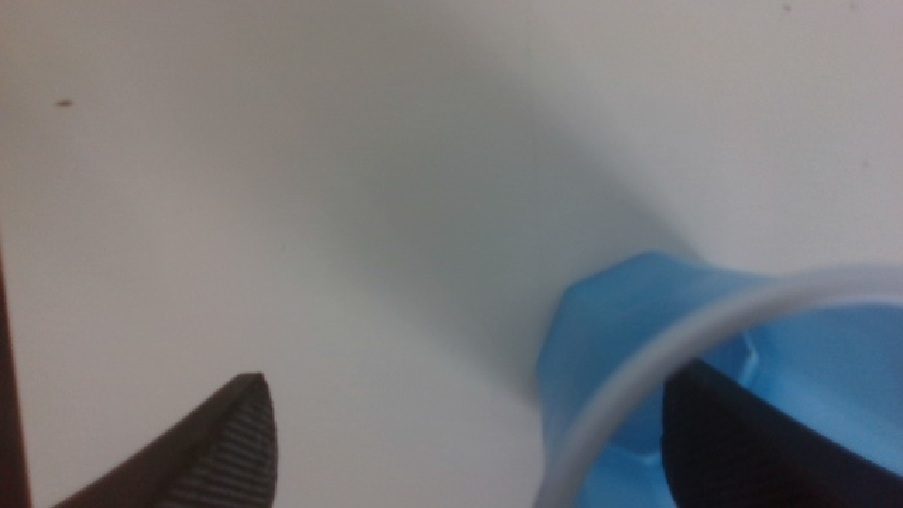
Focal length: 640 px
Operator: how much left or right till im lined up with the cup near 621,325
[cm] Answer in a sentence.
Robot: Laterally, the cup near 621,325 lies away from the gripper tips by 3.3 cm right.
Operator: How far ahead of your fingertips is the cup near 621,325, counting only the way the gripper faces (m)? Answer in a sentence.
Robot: Along where the gripper points, the separation between its tips and the cup near 621,325 is 0.025 m.
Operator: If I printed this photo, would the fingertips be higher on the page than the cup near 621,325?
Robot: No.
